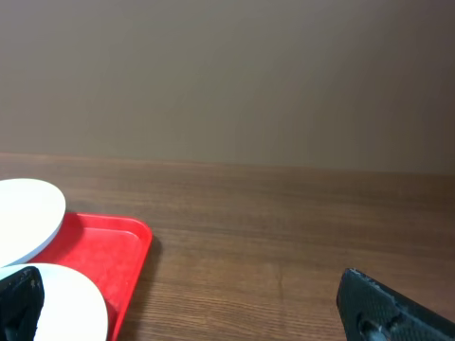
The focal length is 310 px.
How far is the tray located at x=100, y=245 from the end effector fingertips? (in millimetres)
314 mm

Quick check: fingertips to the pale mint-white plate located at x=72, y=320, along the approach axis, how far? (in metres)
0.124 m

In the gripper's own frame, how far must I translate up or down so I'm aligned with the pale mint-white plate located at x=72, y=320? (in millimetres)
down 171 mm

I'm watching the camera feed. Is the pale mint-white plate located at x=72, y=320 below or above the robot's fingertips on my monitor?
below

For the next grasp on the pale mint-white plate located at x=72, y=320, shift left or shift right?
left

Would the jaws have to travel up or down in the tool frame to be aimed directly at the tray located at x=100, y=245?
down

